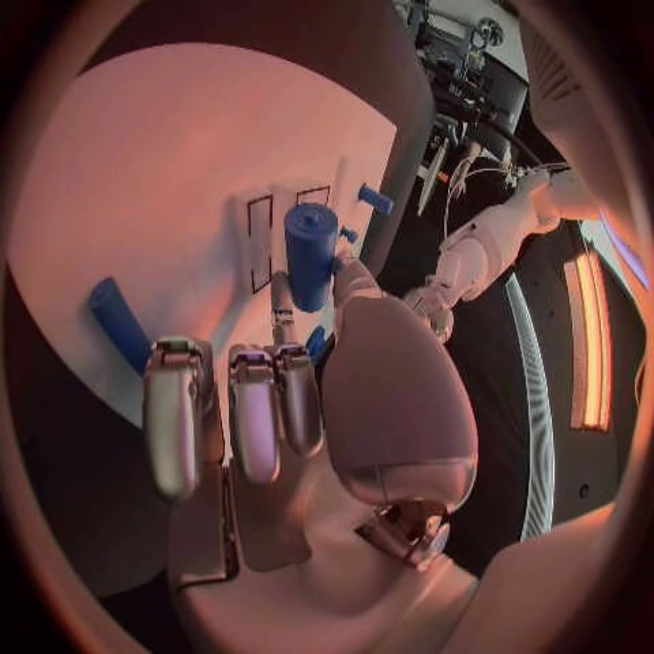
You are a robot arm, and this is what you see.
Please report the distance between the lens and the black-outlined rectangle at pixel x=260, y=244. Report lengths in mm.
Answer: 111 mm.
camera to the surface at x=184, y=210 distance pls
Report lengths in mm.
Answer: 69 mm.
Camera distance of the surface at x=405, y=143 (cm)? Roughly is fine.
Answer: 28 cm.
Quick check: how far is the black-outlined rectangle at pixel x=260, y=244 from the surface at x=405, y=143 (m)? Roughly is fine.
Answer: 0.37 m.
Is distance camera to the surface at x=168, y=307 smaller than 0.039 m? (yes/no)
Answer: No.
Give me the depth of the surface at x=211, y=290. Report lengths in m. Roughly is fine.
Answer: 0.11 m.
